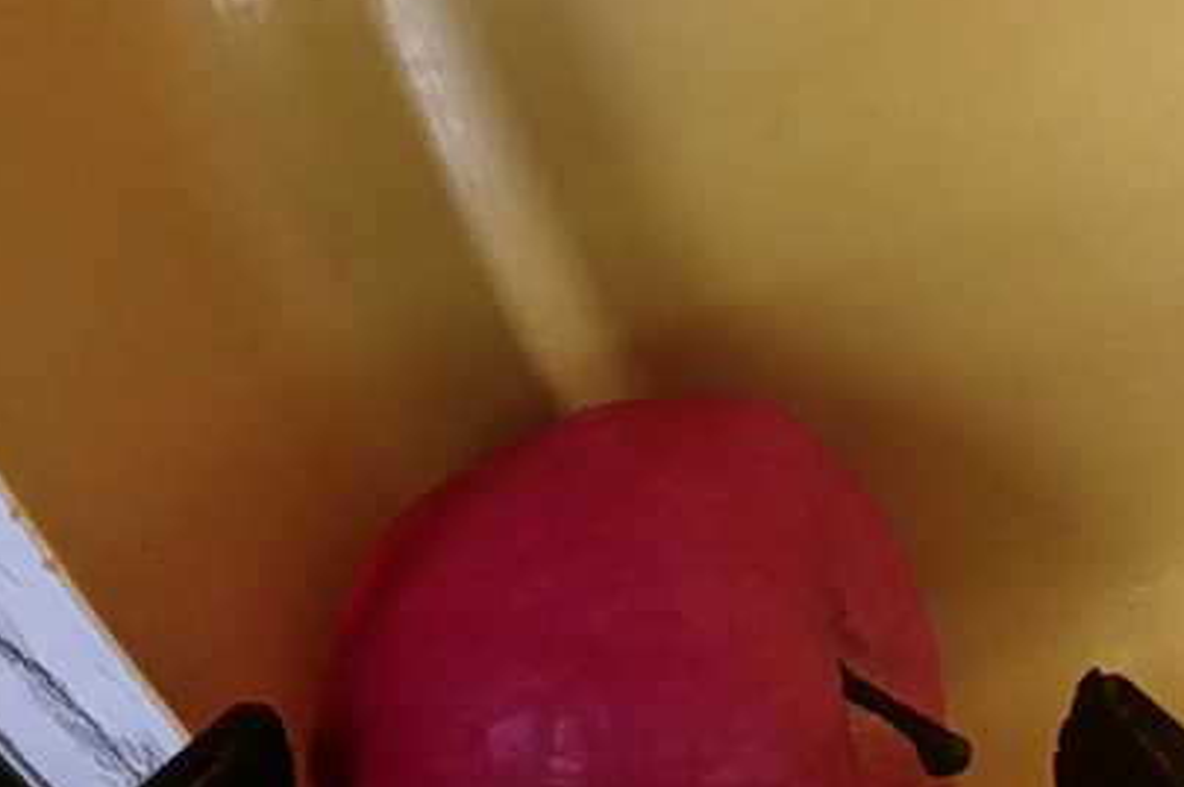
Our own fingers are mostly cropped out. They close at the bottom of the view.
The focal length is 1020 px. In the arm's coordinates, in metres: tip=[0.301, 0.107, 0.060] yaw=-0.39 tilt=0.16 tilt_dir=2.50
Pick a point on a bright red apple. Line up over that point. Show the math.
Bright red apple: pixel (633, 685)
Going straight down, the gripper lands at: (668, 764)
Offset right in the image ≈ -0.002 m
Offset up in the image ≈ 0.019 m
Image right, in the arm's axes = (cos(yaw), sin(yaw)) = (cos(-0.39), sin(-0.39)) = (0.925, -0.380)
Image up, in the arm's axes = (-sin(yaw), cos(yaw)) = (0.380, 0.925)
Move = offset right × image right + offset up × image up = -0.002 × (0.925, -0.380) + 0.019 × (0.380, 0.925) = (0.005, 0.018) m
Target = tip + move = (0.301, 0.107) + (0.005, 0.018) = (0.306, 0.125) m
Distance to move = √(0.005² + 0.018²) = 0.019 m
Lined up before moving (within 0.02 m)? 0.019 < 0.02, so yes
